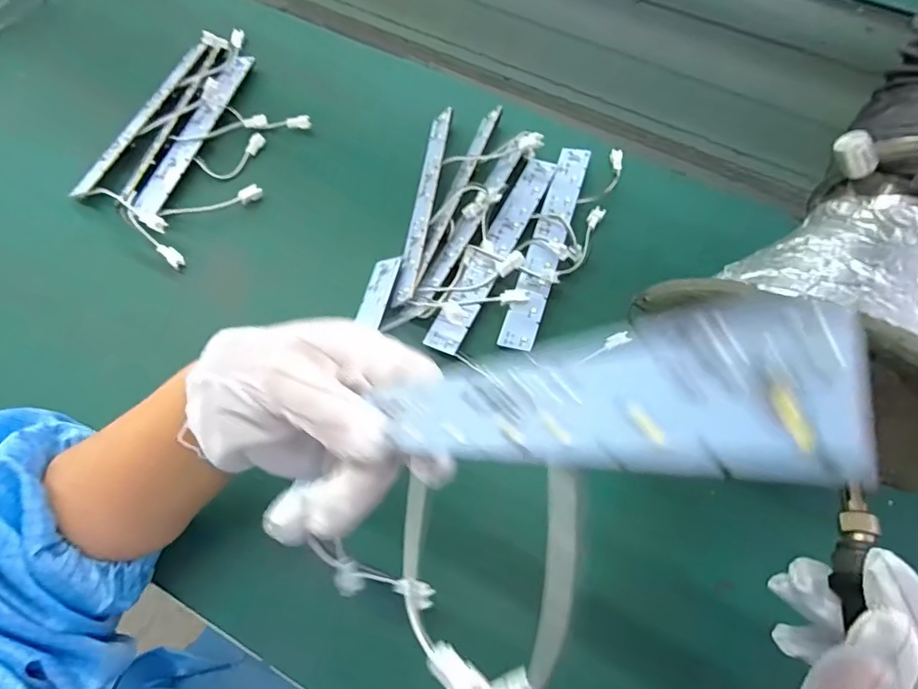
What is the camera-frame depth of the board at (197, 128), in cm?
42.6
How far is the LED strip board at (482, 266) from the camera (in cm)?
38.2
